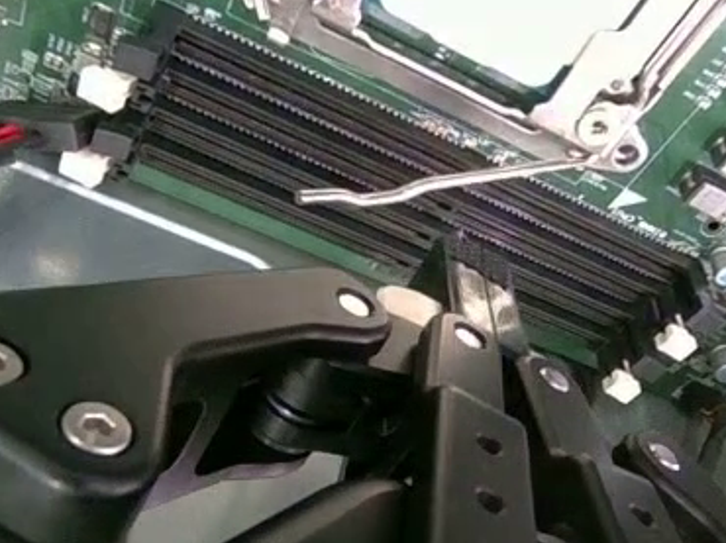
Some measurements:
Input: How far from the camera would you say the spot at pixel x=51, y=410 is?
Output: 7.2 cm
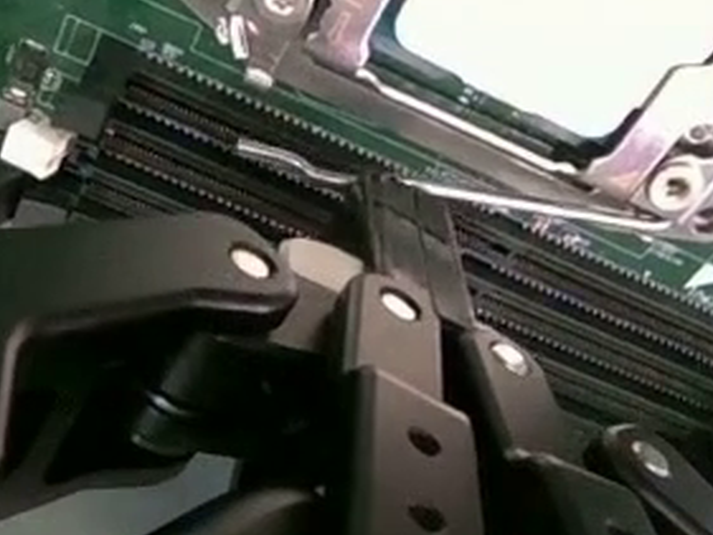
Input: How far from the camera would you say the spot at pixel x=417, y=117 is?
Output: 15.9 cm
